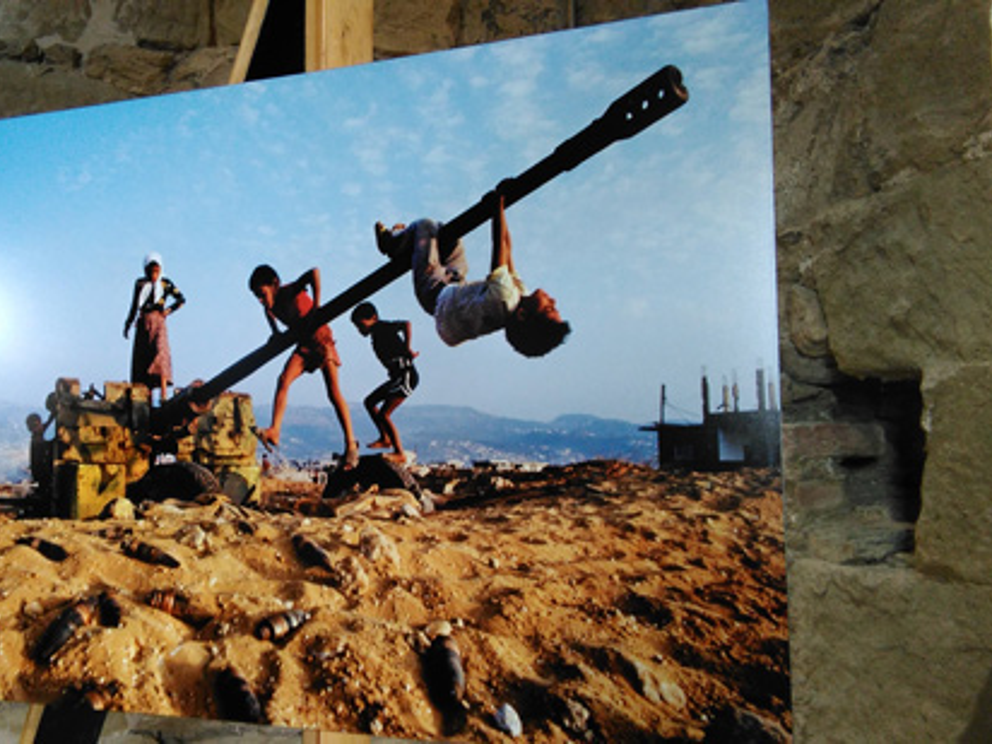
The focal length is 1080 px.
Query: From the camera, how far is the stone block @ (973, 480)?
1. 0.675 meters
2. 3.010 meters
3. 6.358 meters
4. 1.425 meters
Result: 4
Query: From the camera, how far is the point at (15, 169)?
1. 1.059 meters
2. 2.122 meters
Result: 2
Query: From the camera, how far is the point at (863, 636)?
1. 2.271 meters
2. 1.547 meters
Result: 2
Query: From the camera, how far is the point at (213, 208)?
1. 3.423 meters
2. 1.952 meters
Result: 2
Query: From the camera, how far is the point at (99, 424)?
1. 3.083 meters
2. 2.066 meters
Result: 2
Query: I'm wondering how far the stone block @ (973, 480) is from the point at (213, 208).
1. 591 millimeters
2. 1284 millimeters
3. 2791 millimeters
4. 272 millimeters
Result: 2
